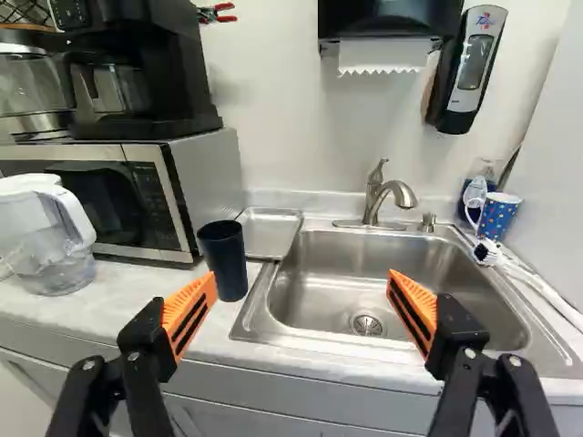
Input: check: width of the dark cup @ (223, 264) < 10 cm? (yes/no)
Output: Yes.
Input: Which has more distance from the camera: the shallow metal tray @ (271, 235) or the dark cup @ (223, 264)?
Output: The shallow metal tray.
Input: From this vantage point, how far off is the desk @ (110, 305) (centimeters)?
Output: About 47.7 cm.
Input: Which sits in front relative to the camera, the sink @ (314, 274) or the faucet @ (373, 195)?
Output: The faucet.
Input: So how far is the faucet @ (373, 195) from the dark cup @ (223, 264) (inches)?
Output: About 20.1 in.
